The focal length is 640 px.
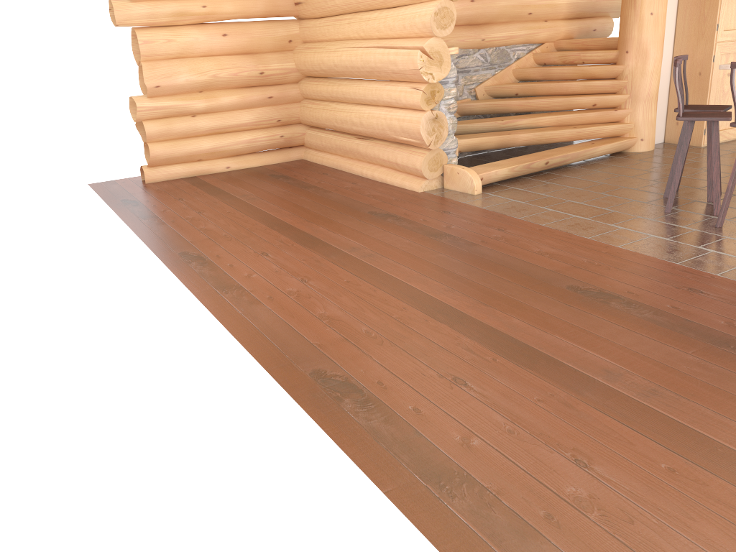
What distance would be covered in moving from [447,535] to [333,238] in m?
3.73

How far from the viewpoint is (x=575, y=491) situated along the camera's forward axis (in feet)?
8.02

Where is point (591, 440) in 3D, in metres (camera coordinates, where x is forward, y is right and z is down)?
(2.74, 0.96, 0.71)

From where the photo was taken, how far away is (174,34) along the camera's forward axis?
8.30 m

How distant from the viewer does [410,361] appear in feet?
11.5

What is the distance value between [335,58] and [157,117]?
2.53 m

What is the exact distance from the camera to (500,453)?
8.85ft

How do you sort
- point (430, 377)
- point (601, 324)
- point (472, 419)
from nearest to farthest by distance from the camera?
point (472, 419) < point (430, 377) < point (601, 324)

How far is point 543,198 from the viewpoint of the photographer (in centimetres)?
657

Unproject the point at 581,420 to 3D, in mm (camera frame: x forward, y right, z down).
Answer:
(2882, 967, 652)

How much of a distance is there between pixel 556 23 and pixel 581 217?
14.6ft

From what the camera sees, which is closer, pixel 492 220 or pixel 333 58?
pixel 492 220

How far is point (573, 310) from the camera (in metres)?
3.98

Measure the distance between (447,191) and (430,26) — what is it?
5.70 ft

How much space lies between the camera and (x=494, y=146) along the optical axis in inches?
304

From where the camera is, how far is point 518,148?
934 cm

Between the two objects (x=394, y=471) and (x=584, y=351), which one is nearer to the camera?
(x=394, y=471)

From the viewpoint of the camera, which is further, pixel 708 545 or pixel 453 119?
pixel 453 119

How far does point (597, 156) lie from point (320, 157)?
3.75 metres

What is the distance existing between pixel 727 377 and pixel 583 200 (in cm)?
351

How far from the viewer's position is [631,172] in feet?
24.3

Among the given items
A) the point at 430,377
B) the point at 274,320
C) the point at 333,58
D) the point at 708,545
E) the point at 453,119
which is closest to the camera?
the point at 708,545

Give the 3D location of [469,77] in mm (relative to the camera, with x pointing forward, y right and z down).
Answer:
(8641, 1379, -2694)
